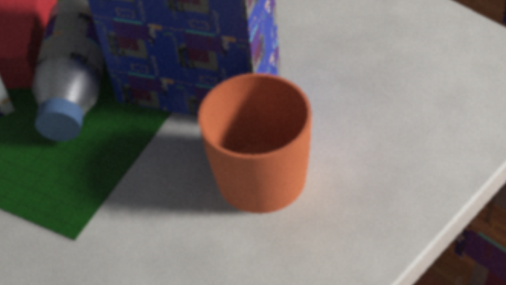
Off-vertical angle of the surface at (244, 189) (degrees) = 5
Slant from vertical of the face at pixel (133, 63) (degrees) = 0
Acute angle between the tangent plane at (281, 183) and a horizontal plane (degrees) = 85
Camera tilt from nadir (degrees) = 40
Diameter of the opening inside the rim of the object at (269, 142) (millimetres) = 66
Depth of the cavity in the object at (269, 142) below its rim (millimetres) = 62
